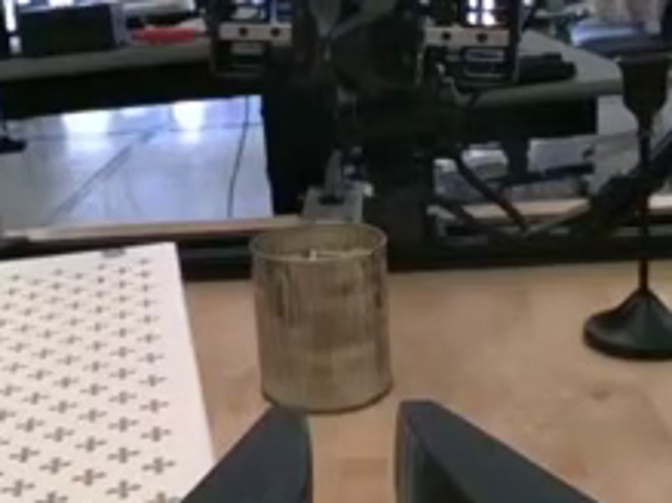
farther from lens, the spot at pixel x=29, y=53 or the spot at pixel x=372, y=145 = the spot at pixel x=29, y=53
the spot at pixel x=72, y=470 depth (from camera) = 23 cm
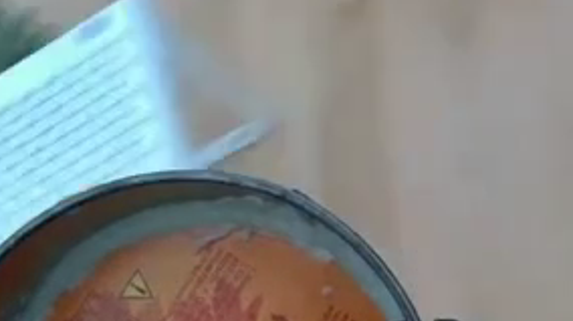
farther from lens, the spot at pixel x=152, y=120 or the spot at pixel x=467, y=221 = the spot at pixel x=467, y=221
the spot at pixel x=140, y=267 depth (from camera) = 13 cm
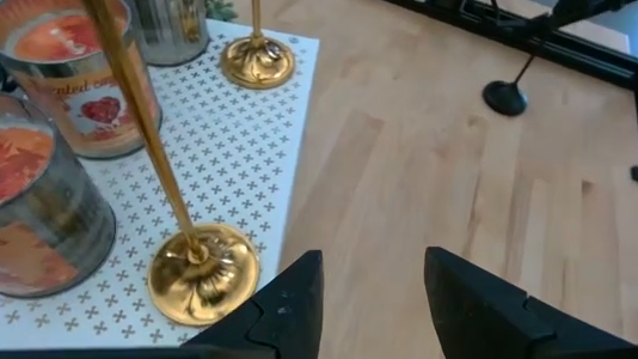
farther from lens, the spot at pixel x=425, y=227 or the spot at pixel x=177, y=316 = the spot at pixel x=425, y=227
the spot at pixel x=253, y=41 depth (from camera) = 34 cm
